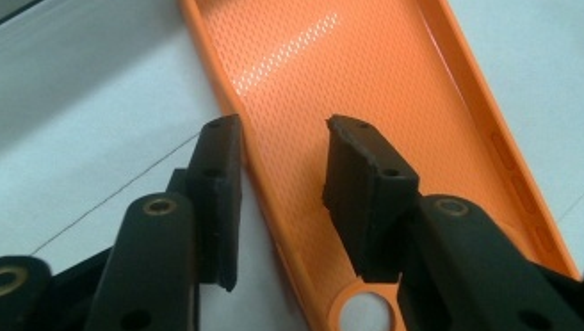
What's the depth of the point at [510, 146] in this frame? I need it in centimetres. Leave out the unit.
Answer: 12
How far is the point at [472, 114] located from the point at [234, 177]? I need it in centimetres. Leave out the unit.
Answer: 9
Tell me the distance from the viewpoint to the point at [257, 143]. I need it in centimetres. Leave out the unit.
Answer: 11
I need to know: is the point at [472, 114] over 7.8 cm from the camera?
Answer: Yes.
